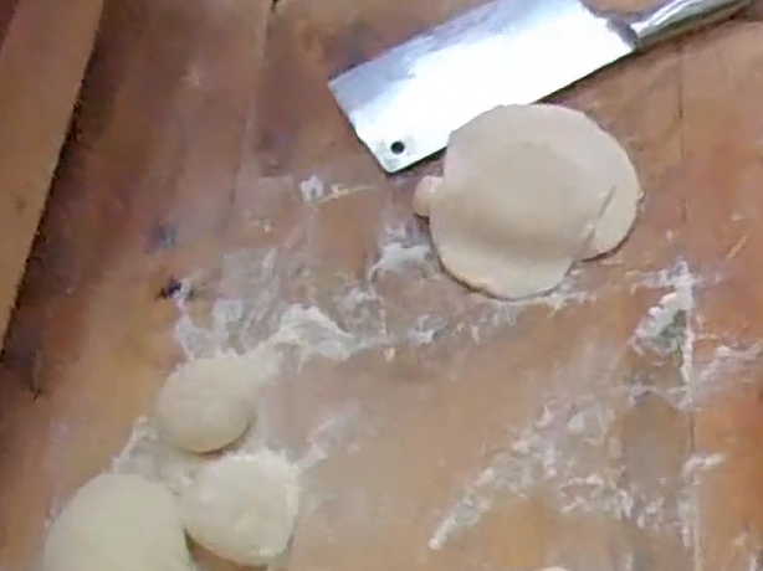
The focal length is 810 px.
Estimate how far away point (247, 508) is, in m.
0.407
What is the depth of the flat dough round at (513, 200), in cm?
49.1
